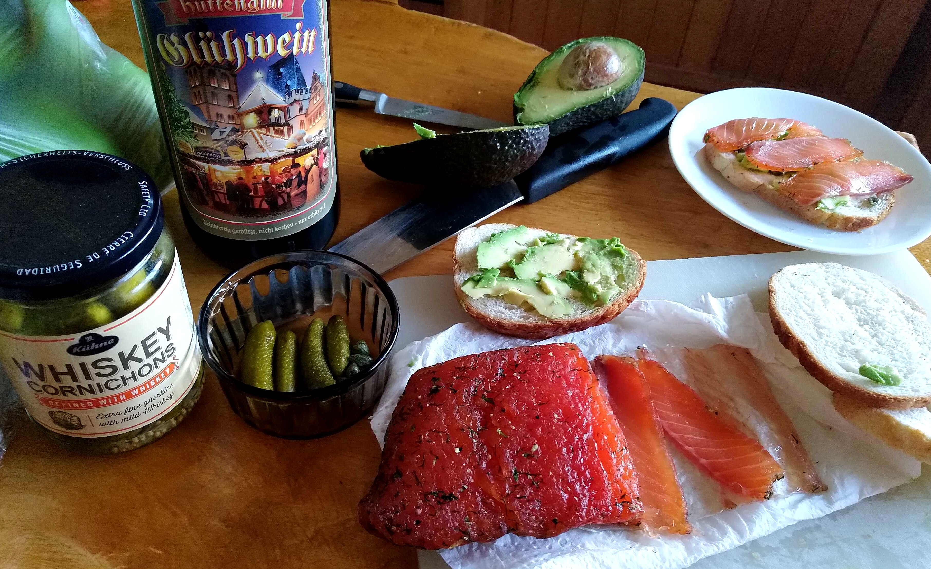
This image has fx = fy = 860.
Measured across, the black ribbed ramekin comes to 3.6 inches.
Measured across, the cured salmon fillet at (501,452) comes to 3.8 inches.
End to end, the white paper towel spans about 9.6 inches.
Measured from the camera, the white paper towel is 14.0 inches away.
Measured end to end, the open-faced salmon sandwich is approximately 4.7 inches.
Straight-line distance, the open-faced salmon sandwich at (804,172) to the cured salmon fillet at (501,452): 11.3 inches.
